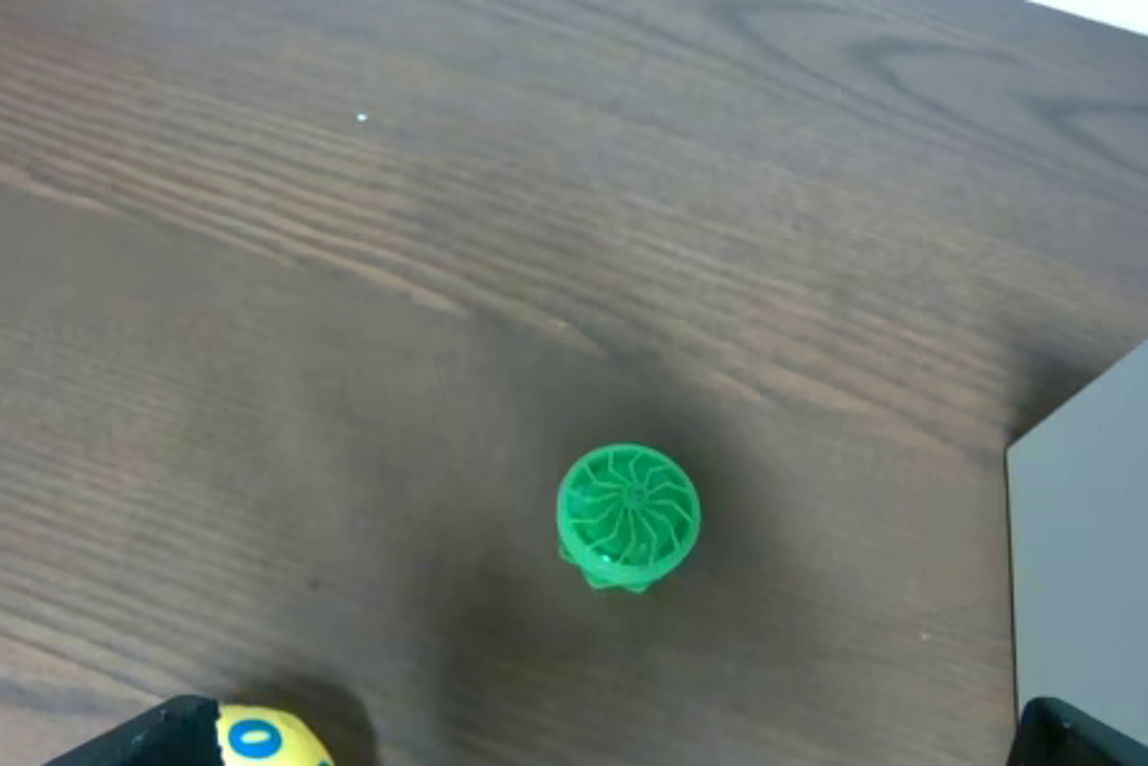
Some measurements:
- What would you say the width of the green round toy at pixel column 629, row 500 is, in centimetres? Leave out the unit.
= 5.2
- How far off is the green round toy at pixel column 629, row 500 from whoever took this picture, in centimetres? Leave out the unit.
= 29.5
